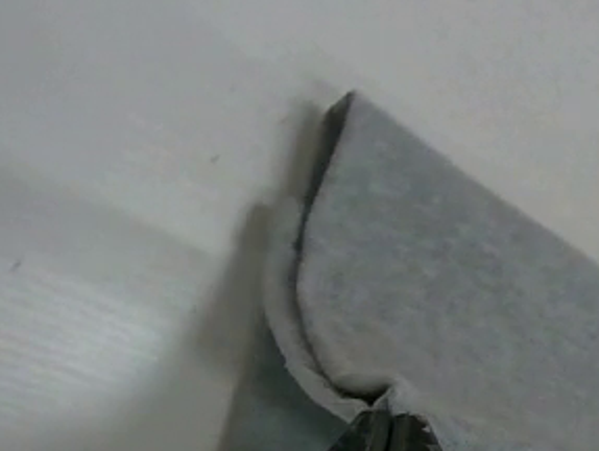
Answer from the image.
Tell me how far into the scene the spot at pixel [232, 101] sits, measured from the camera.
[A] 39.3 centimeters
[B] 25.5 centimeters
B
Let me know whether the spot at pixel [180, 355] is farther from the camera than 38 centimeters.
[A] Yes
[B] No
B
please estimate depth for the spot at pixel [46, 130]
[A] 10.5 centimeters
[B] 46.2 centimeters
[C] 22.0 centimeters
C
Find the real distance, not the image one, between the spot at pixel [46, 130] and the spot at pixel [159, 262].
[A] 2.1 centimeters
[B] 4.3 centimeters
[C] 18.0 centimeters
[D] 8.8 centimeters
B
